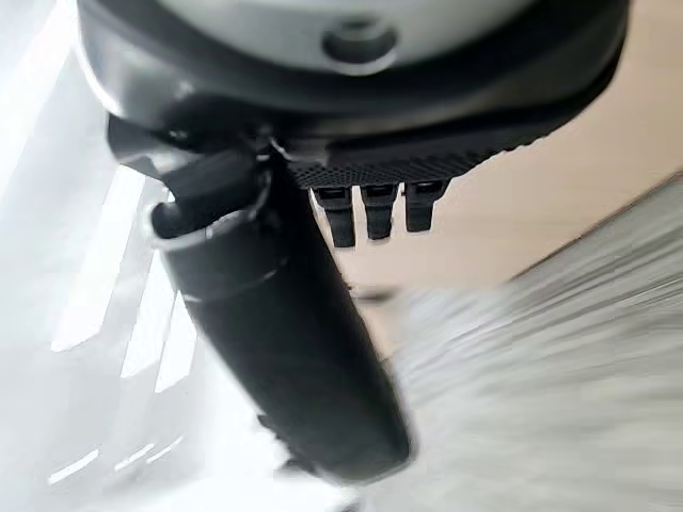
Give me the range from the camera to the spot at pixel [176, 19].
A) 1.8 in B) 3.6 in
A)

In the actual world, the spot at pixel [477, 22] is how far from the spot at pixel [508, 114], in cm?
1.7 cm.

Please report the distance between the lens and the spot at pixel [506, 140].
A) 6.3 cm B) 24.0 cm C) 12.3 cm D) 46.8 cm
A)

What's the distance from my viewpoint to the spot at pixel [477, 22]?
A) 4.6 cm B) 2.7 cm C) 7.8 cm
A)

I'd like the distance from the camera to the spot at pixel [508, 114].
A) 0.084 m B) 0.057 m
B)

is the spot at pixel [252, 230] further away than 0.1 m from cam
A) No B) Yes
A)

